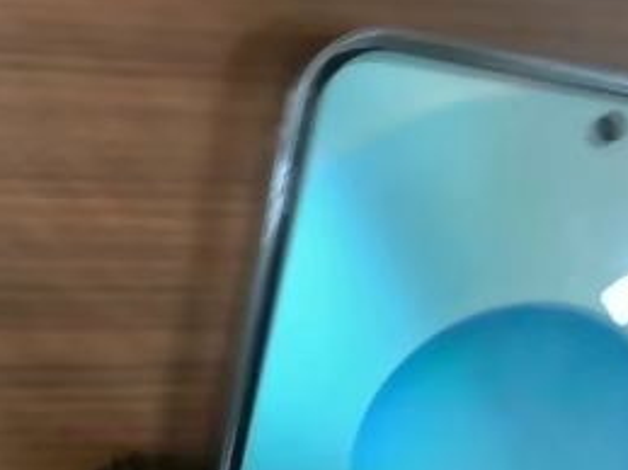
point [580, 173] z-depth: 9.8cm
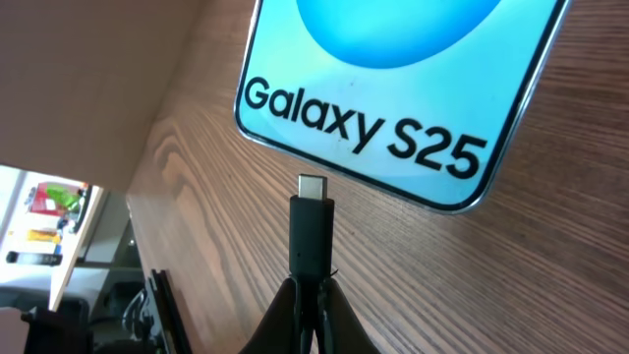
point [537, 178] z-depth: 15.5cm
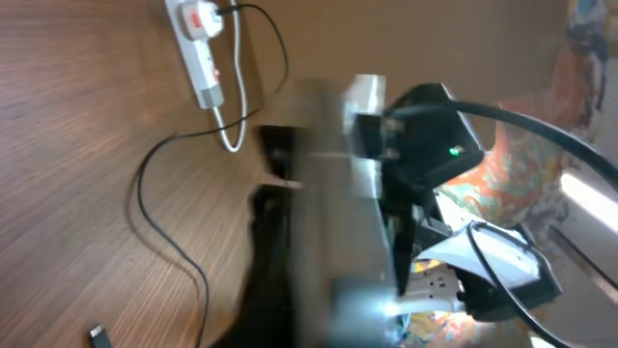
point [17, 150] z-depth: 20.9cm
